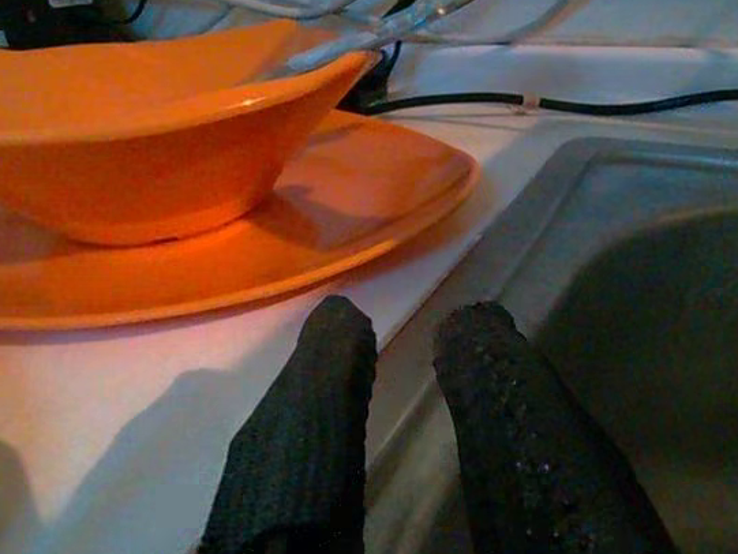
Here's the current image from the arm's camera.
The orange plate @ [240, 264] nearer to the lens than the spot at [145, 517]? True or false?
false
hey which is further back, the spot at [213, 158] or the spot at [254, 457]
the spot at [213, 158]
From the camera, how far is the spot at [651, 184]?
around 9.1 in
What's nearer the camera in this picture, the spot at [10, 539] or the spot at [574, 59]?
the spot at [10, 539]
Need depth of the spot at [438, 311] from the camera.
around 6.2 in
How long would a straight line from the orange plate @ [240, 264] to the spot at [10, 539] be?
around 4.0 in
